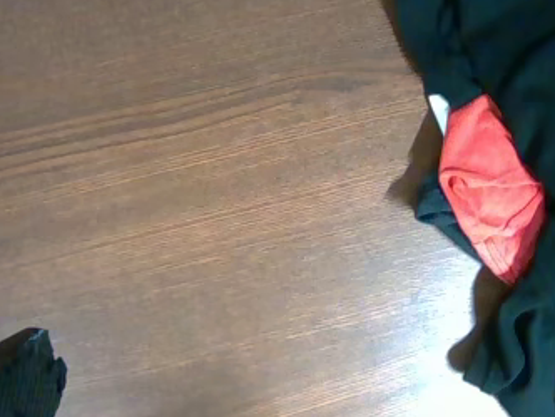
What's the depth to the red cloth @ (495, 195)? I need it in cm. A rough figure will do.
approximately 42 centimeters
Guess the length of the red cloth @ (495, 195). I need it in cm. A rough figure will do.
approximately 13 centimeters
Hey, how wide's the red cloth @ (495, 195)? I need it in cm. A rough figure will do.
approximately 6 centimeters
